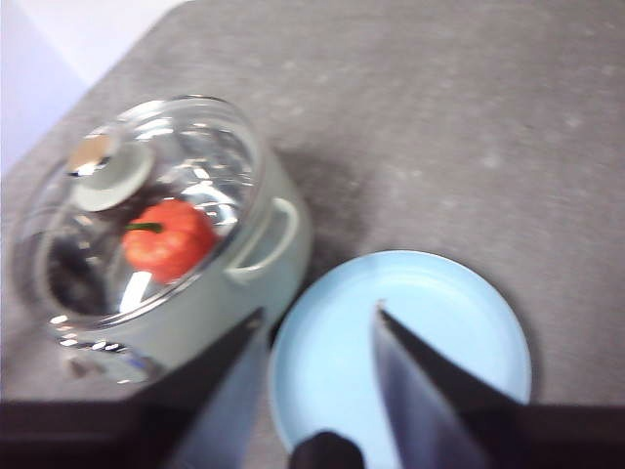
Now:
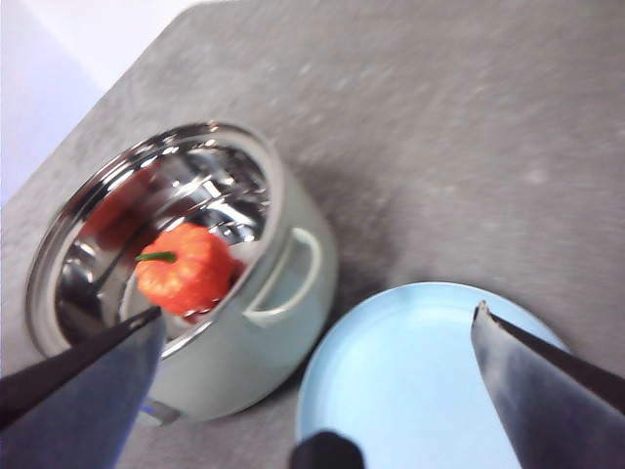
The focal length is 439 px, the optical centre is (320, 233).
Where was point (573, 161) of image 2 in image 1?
[525, 148]
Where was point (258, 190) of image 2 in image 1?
[241, 171]
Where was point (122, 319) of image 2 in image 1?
[110, 283]
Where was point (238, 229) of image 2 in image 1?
[222, 208]
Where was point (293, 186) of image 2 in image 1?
[272, 161]
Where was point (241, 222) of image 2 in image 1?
[226, 202]
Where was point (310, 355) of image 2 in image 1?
[283, 317]
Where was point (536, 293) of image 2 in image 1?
[487, 261]
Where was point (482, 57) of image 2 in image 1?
[450, 56]
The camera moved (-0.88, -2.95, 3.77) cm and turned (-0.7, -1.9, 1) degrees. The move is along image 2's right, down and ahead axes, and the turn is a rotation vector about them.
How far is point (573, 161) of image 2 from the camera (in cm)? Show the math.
Match in image 1: (525, 148)
Lens distortion: small
Without the rotation = (525, 148) rotated by (0.7, 1.9, -1) degrees = (542, 137)
Parallax in x = 542 - 573 = -31 px
Pixels from centre = 542 - 320 = 222 px
Depth = (focal length * move right - pixels from centre * move ahead) / parallax = (439 * (-0.88) - 222 * 3.77) / (-31) = (-386.32 - 836.94) / (-31) = -1223.26 / (-31) = 39.5 cm
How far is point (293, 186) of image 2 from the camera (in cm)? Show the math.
Match in image 1: (272, 161)
Lens distortion: small
Without the rotation = (272, 161) rotated by (0.7, 1.9, -1) degrees = (285, 156)
Parallax in y = 156 - 186 = -30 px
Pixels from centre = 156 - 233 = -77 px
Depth = (focal length * move down - pixels from centre * move ahead) / parallax = (439 * (-2.95) - (-77) * 3.77) / (-30) = (-1295.05 - (-290.29)) / (-30) = -1004.76 / (-30) = 33.5 cm
